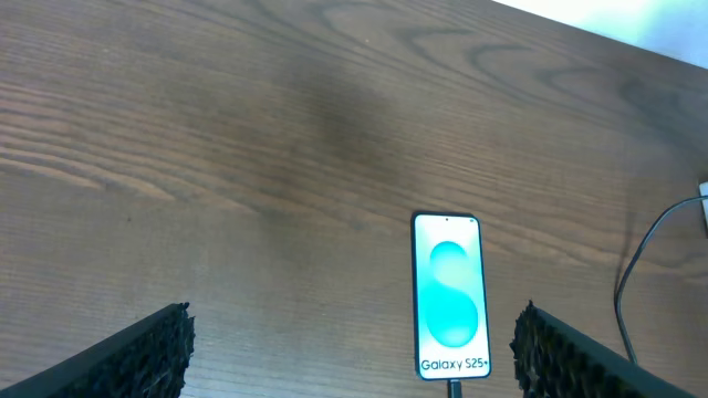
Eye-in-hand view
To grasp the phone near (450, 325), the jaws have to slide right.
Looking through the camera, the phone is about 35 cm away.
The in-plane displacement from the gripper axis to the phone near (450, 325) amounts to 9 cm right and 19 cm down.
